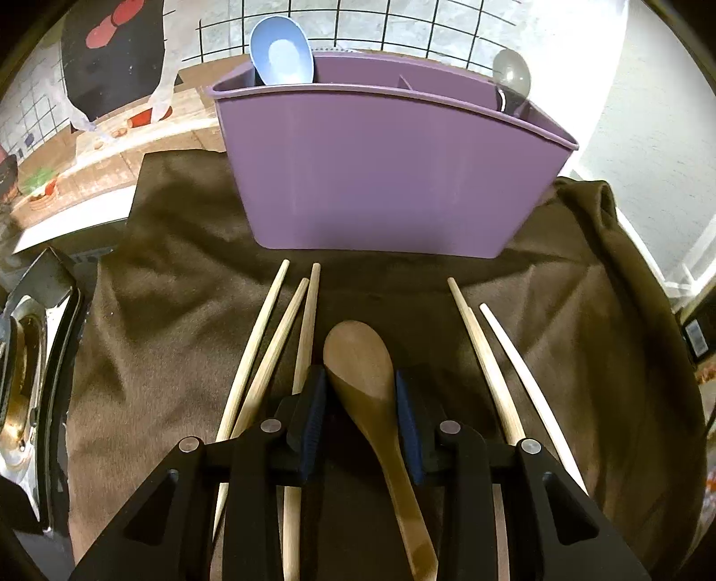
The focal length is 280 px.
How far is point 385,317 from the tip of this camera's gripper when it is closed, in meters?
0.03

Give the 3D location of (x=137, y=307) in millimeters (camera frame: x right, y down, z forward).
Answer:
(-125, 3, 118)

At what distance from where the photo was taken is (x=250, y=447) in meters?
0.07

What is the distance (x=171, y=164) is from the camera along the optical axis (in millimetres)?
180

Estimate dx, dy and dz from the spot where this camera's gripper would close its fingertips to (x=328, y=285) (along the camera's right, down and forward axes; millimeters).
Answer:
(-17, -44, 18)

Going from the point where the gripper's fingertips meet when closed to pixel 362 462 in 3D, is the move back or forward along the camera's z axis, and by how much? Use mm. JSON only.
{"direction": "back", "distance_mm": 27}

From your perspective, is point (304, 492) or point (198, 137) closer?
point (304, 492)

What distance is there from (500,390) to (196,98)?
0.34 meters

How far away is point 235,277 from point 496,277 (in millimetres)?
161

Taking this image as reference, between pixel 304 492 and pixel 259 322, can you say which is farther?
pixel 259 322

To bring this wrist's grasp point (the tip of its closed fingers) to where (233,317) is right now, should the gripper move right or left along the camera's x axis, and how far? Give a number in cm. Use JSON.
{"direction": "left", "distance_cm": 6.4}

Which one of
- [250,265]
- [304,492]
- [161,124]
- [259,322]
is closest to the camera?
[304,492]

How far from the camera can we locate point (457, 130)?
0.315 ft

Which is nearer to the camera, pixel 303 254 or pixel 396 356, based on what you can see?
pixel 396 356

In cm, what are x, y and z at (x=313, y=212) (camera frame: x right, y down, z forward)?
(-2.5, -4.8, 14.1)

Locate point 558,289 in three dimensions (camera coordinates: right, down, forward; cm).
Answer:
(14.5, -0.9, 16.3)

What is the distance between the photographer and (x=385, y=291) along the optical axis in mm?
150

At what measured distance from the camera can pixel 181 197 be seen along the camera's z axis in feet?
0.57

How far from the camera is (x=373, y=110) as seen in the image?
0.09 meters

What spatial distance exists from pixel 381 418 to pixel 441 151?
0.388 ft

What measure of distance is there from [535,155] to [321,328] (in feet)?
0.46

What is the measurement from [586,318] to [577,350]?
0.106 ft

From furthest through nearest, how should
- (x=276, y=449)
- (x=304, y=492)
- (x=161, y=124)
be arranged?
(x=161, y=124)
(x=304, y=492)
(x=276, y=449)

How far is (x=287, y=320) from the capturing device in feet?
0.43

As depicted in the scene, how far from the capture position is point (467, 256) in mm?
175

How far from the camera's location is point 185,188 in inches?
7.11

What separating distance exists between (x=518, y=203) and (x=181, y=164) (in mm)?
264
